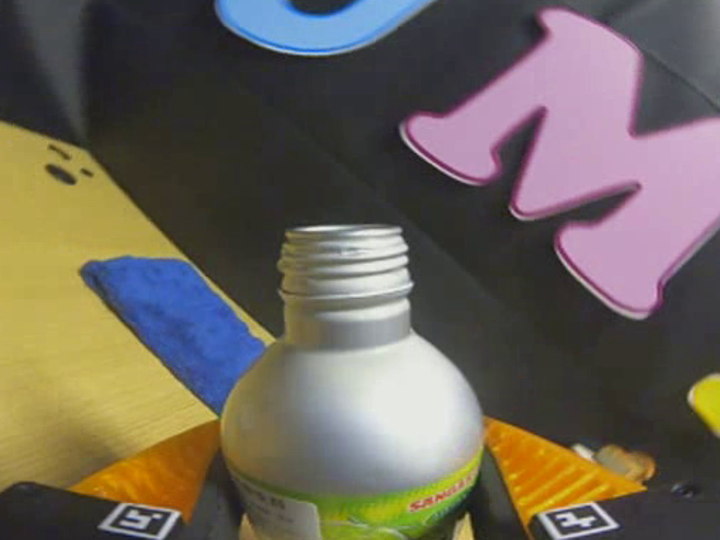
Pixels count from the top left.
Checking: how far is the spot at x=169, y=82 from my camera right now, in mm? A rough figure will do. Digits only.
529
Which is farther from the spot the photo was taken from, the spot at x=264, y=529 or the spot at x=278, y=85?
spot at x=278, y=85
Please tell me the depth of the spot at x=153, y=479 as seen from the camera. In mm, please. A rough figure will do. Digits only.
96
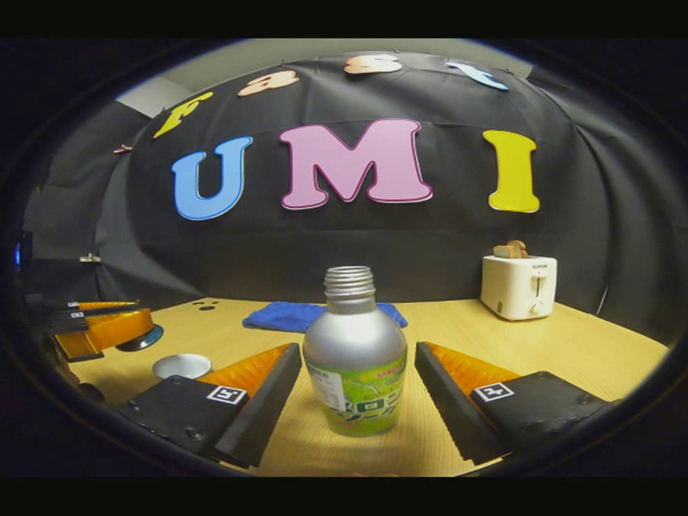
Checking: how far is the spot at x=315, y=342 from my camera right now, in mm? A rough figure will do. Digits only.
116
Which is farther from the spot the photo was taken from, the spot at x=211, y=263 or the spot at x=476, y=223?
spot at x=211, y=263
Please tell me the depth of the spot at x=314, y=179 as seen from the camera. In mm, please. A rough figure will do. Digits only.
541
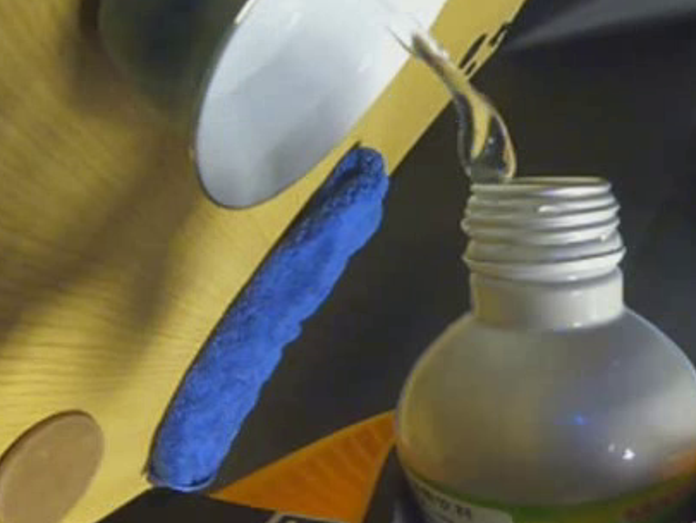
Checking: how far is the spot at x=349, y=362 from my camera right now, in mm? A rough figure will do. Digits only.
570
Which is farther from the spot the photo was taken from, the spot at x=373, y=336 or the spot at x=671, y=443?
spot at x=373, y=336
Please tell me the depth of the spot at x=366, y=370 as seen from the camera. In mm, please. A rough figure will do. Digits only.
563
